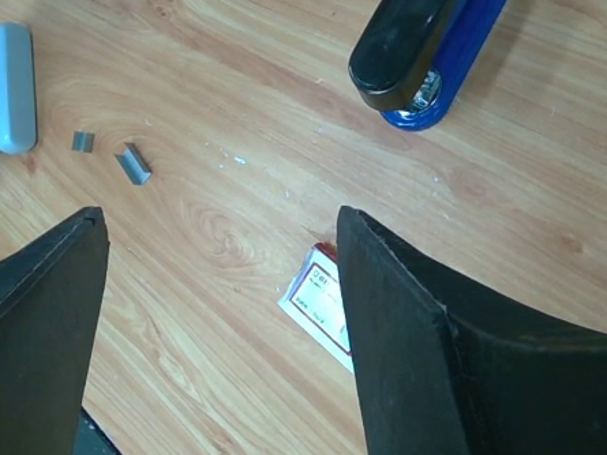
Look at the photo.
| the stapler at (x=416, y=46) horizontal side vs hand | right |
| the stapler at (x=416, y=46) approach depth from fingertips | 10.4 centimetres |
